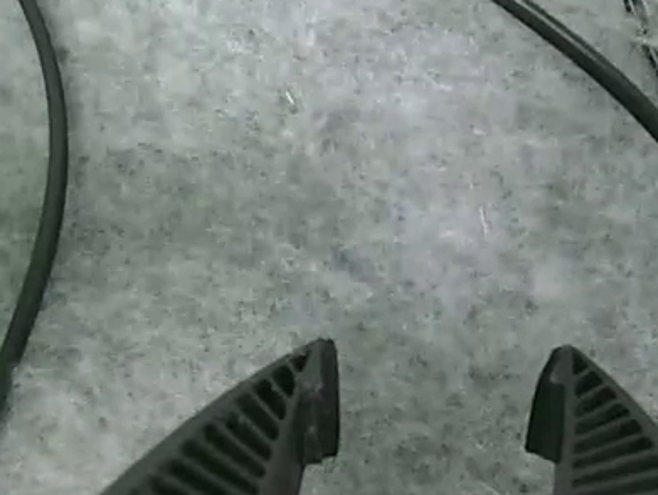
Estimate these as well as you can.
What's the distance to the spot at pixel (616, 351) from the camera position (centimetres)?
16.4 cm.
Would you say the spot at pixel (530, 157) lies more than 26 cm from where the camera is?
No.
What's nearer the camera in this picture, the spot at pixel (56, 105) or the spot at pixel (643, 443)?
The spot at pixel (643, 443).
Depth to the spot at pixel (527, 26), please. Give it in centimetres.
18.5 cm.
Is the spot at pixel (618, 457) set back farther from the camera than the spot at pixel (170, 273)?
No.
